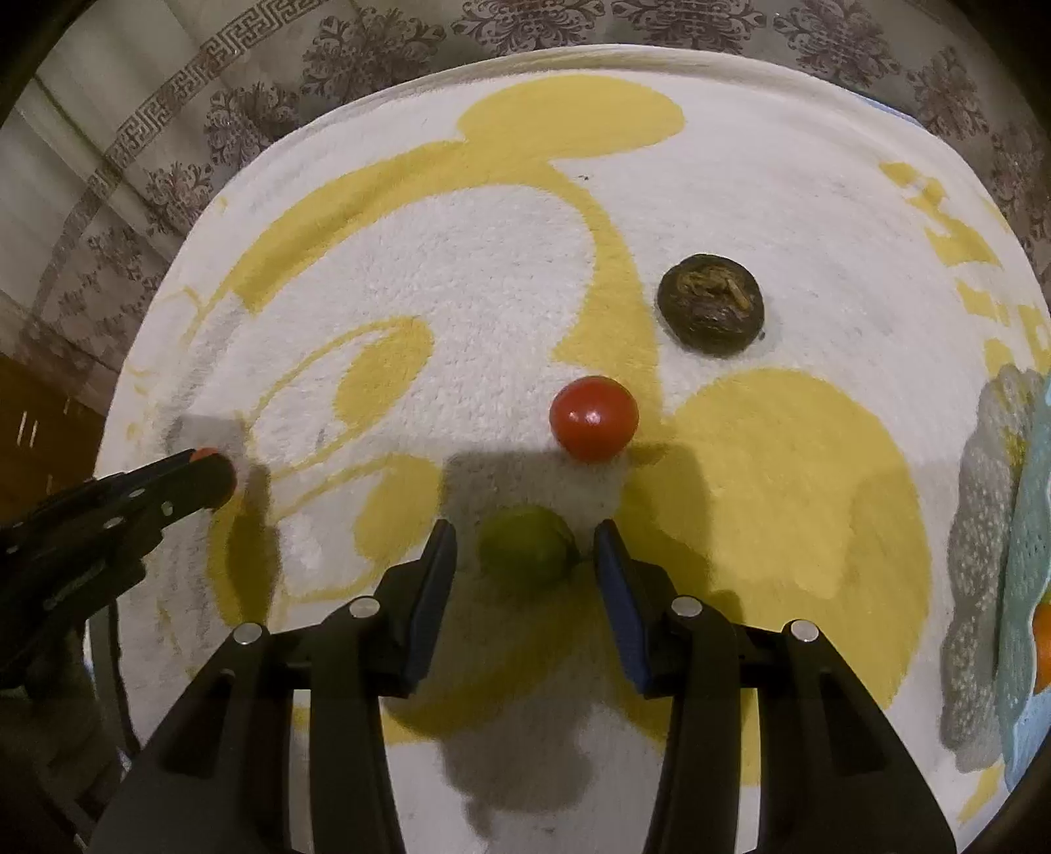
> To move the dark wrinkled fruit @ 709,301 off the picture by the shortest route, should it be slid right or left?
right
> An arrow in the image starts at the dark wrinkled fruit @ 709,301 and ends at the green fruit @ 527,550. Ignoring vertical movement, which way does it point, left or right?
left
